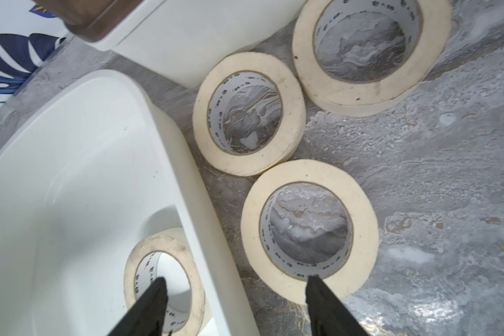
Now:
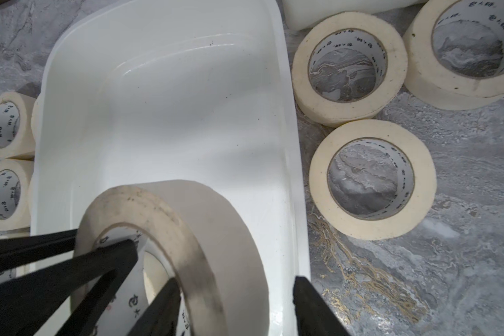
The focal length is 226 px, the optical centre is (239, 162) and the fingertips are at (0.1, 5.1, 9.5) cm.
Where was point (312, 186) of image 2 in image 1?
[249, 255]
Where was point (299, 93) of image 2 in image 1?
[208, 157]
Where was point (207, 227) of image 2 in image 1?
out of view
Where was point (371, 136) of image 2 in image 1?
[289, 182]
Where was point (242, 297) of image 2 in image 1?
out of view
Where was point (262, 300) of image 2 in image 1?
out of view
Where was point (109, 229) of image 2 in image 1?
out of view
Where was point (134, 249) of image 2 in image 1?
out of view
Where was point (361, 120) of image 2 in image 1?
[276, 166]
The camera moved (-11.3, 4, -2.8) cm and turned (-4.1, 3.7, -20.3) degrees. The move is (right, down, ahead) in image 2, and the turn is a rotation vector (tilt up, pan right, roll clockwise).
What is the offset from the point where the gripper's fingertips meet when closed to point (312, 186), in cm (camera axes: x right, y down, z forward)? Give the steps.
Match in image 1: (249, 255)
Lens distortion: small
Without the rotation = (249, 255) rotated by (4.1, -3.7, 20.3) degrees = (205, 232)
Parallax in x = 205 − 312 = -107 px
Pixels from centre = 205 − 239 = -34 px
Depth = (focal length × move right − pixels from centre × move ahead) ÷ parallax = (226 × (-11.3) − (-34) × (-2.8)) ÷ (-107) = (-2553.8 − 95.2) ÷ (-107) = -2649 ÷ (-107) = 24.8 cm
Right of the camera ≈ 8.1 cm
Down from the camera ≈ 2.4 cm
Offset = (right, down, depth) − fingertips = (8.1, 2.4, 24.8) − (0.1, 5.1, 9.5) = (8.0, -2.7, 15.3) cm
Between the fingers? no
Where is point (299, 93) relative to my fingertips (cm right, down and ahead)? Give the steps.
Match in image 1: (208, 157)
Lens distortion: small
Without the rotation = (208, 157) rotated by (4.1, -3.7, 20.3) degrees = (200, 128)
Parallax in x = 200 − 299 = -99 px
Pixels from centre = 200 − 239 = -39 px
Depth = (focal length × move right − pixels from centre × move ahead) ÷ parallax = (226 × (-11.3) − (-39) × (-2.8)) ÷ (-99) = (-2553.8 − 109.2) ÷ (-99) = -2663 ÷ (-99) = 26.9 cm
Right of the camera ≈ 7.3 cm
Down from the camera ≈ -7.7 cm
Offset = (right, down, depth) − fingertips = (7.3, -7.7, 26.9) − (0.1, 5.1, 9.5) = (7.2, -12.8, 17.4) cm
Between the fingers? no
